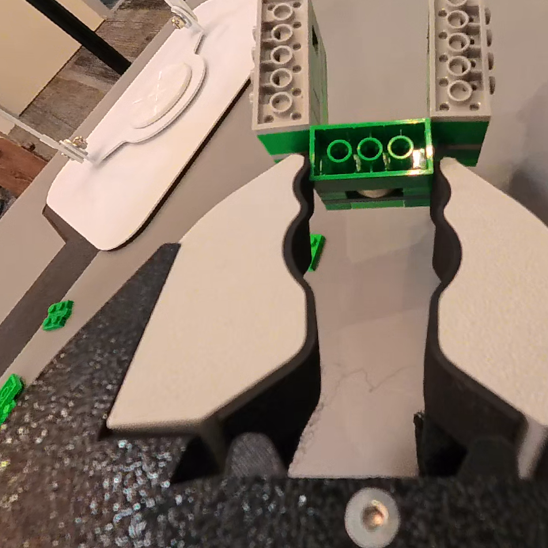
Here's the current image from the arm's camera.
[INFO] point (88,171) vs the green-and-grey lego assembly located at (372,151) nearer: the green-and-grey lego assembly located at (372,151)
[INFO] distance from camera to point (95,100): 103.7 inches
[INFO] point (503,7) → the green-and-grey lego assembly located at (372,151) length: 5.6 inches
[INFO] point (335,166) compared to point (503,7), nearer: point (335,166)
